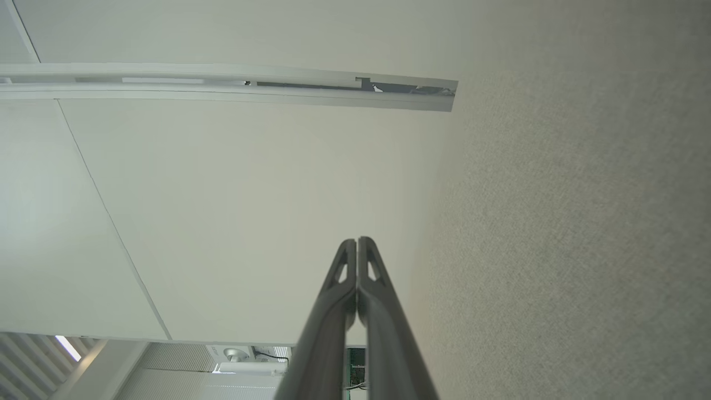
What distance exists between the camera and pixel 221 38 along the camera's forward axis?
59.7 centimetres

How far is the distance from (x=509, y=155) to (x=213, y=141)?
730 mm

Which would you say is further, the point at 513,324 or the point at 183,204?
the point at 183,204

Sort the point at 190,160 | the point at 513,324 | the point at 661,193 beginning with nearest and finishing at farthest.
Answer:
the point at 661,193 → the point at 513,324 → the point at 190,160

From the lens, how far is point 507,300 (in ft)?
0.70

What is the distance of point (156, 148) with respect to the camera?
0.73 meters

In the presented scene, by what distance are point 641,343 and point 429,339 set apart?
0.31 m

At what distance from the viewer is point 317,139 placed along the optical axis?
716mm

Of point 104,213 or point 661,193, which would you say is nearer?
point 661,193

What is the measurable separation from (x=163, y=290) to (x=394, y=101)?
1.00 meters

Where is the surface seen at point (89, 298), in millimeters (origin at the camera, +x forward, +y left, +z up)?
(933, 932, -267)

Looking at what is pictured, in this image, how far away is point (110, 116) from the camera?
2.276 feet

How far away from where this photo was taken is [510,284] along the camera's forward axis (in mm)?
211

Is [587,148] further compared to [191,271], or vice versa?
[191,271]

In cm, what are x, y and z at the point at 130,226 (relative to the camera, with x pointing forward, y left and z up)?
(84.7, 70.3, -1.3)

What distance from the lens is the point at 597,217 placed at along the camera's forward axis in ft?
0.46

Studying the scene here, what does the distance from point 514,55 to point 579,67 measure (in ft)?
0.26

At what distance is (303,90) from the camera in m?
0.61

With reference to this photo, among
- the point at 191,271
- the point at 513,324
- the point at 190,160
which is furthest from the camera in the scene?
the point at 191,271

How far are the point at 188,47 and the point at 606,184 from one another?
78.4 cm

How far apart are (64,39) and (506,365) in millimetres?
1029

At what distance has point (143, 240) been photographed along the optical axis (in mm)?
873

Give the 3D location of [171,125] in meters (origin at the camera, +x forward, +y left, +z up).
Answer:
(0.706, 0.476, 0.252)
